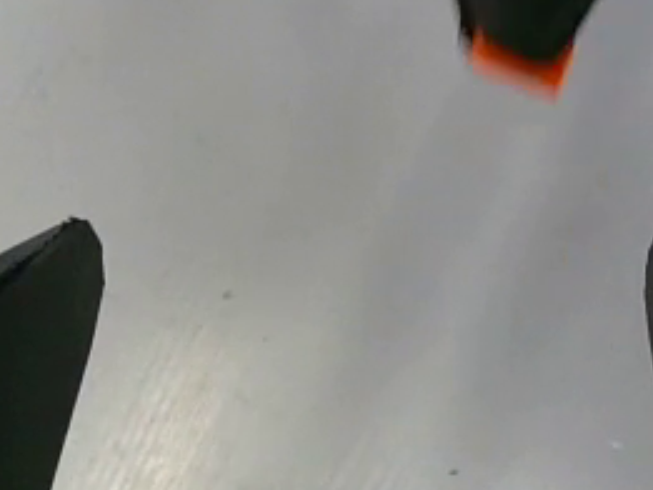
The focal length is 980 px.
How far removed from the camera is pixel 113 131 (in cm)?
39.8

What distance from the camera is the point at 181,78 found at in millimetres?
398

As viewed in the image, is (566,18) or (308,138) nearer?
(566,18)

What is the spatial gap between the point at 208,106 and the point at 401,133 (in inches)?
3.09

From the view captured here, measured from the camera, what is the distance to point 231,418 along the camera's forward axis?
38.7 centimetres

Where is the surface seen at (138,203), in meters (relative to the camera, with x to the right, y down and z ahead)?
(-0.074, -0.017, 0.395)

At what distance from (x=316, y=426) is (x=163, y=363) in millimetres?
63

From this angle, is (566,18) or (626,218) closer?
(566,18)

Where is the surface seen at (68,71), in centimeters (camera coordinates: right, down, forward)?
(-10.4, -7.1, 40.0)

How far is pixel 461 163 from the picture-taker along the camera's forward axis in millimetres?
392

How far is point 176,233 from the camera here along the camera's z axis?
394mm

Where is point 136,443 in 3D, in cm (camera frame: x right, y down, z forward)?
(-7.1, 7.4, 38.8)

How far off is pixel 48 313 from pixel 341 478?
0.869 feet

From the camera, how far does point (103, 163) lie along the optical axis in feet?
1.302

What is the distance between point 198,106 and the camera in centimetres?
39.7

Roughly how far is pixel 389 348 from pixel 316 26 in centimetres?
13.3

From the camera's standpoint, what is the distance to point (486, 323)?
1.268 feet

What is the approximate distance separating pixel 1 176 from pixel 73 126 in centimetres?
3.4

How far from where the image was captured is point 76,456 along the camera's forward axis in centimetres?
38.9

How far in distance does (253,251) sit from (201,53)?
0.083 meters
